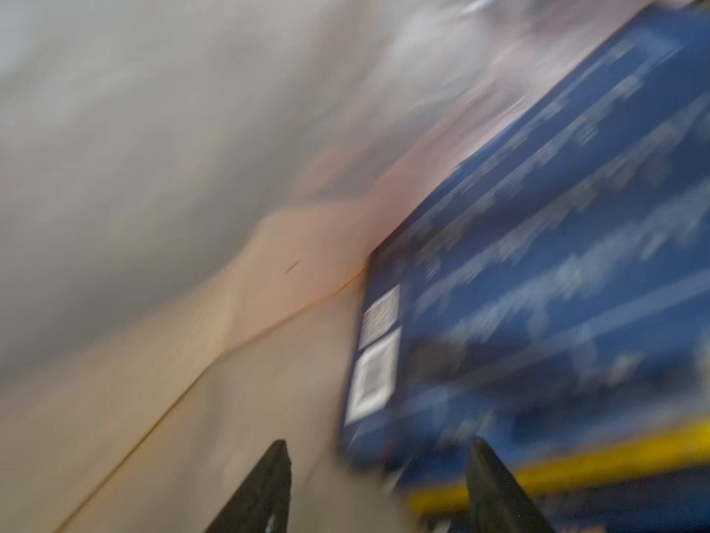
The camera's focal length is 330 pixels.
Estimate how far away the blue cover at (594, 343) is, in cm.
11.8
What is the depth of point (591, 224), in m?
0.12
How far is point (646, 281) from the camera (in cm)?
9.7
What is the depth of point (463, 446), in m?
0.13
